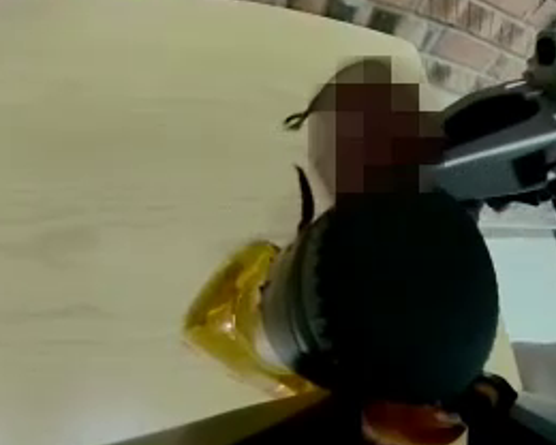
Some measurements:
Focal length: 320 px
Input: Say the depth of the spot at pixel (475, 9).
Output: 37.2 centimetres
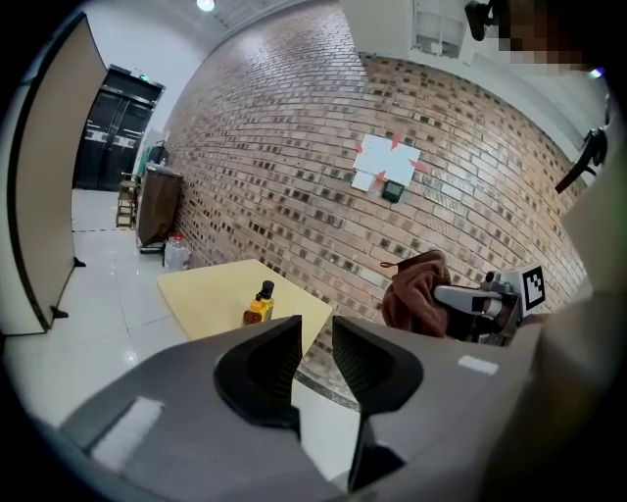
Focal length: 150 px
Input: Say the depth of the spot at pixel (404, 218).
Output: 64.2 centimetres
